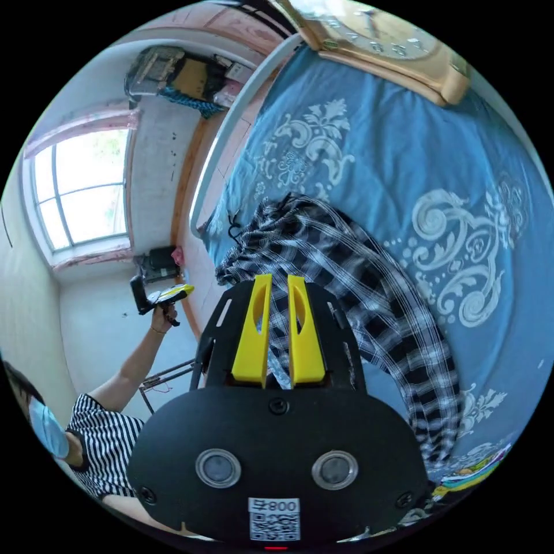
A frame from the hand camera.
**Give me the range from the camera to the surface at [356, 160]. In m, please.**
0.194 m.

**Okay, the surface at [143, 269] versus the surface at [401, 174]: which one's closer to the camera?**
The surface at [401, 174].

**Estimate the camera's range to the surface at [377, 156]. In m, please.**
0.170 m.

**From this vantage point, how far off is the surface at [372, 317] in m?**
0.236 m.

